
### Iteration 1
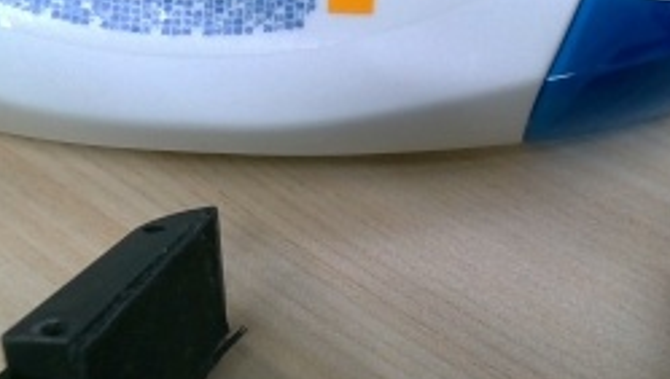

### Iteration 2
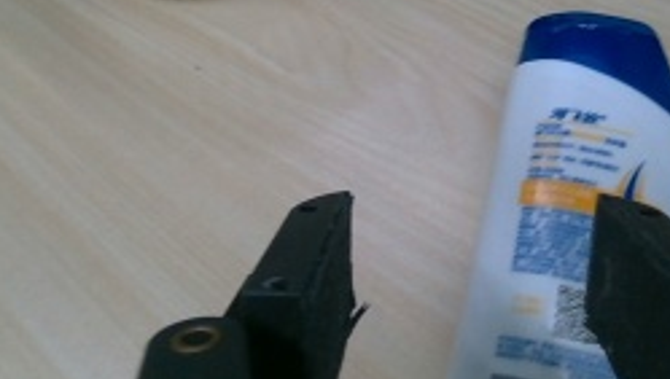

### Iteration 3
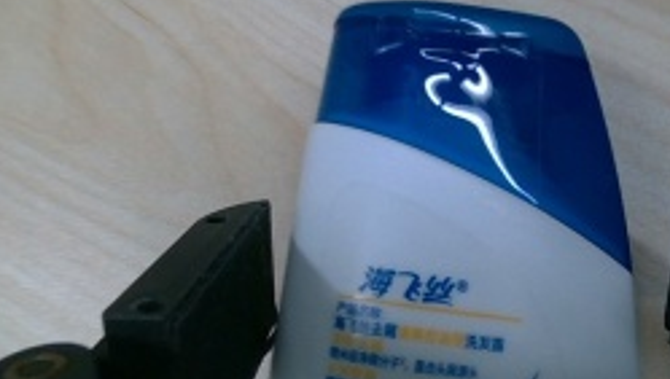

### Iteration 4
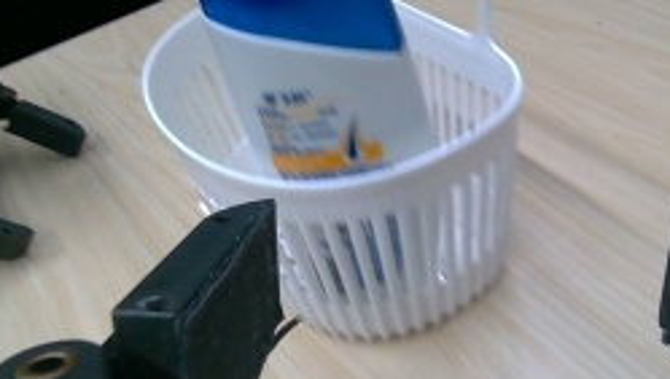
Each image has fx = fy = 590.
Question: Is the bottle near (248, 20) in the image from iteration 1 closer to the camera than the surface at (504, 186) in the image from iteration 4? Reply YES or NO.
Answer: YES

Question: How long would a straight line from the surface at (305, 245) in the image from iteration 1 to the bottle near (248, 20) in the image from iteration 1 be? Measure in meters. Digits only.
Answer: 0.041

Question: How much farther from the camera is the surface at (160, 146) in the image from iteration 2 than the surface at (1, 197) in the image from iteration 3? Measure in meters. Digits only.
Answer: 0.088

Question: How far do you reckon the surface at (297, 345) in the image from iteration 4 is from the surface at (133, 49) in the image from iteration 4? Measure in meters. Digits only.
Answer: 0.313

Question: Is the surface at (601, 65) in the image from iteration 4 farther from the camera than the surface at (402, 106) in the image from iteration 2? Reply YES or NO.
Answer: YES

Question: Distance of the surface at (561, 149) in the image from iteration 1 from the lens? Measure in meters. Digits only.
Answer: 0.114

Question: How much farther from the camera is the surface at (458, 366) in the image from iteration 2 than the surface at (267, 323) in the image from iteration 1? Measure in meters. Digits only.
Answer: 0.025

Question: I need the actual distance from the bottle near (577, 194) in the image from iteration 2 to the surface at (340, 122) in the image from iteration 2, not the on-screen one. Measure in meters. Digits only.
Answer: 0.096

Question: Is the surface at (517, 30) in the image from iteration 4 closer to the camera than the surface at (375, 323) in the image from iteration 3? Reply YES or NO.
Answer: NO

